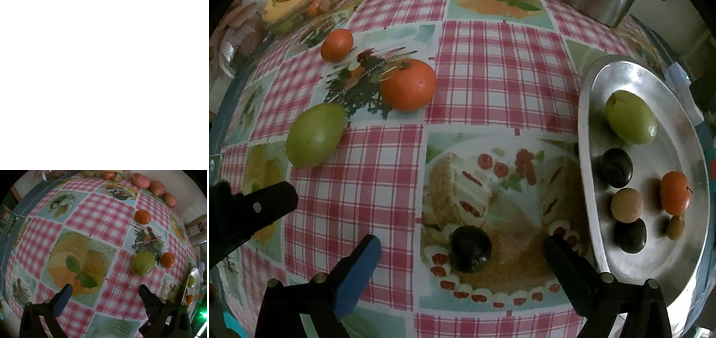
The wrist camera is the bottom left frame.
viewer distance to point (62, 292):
76 mm
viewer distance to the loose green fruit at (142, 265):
110 mm
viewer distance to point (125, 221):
152 mm
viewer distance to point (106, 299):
127 mm
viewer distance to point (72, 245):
132 mm
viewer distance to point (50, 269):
121 mm
